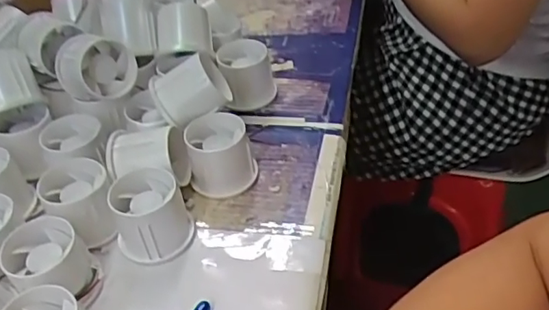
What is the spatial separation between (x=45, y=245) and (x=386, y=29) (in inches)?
23.59

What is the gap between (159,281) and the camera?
1.295ft

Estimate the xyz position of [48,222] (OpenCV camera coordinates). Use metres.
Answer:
(-0.160, 0.048, 0.386)

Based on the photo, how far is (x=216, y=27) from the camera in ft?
1.970

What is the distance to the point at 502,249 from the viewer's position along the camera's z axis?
32.0 cm

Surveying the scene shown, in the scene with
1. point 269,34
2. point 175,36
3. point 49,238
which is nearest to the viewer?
point 49,238

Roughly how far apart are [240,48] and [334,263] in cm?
57.6

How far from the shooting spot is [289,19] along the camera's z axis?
2.197 ft

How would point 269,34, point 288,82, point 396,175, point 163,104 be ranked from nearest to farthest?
point 163,104, point 288,82, point 269,34, point 396,175

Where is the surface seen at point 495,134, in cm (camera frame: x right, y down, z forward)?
(30.6, -2.9, 75.8)

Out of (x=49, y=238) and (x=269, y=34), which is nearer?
(x=49, y=238)

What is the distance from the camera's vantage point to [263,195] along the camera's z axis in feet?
1.495

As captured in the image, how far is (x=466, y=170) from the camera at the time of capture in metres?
0.809

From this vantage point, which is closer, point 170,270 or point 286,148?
point 170,270

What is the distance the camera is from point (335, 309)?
1061 mm

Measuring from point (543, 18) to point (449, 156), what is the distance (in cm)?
22.4

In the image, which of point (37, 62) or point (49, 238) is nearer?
point (49, 238)

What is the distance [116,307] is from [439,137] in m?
0.528

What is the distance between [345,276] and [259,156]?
0.608 meters

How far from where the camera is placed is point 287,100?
0.549 meters

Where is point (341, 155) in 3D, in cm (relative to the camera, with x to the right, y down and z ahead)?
(6.0, 0.0, 48.8)

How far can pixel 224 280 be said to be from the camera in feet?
1.283

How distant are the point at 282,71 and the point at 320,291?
271 millimetres
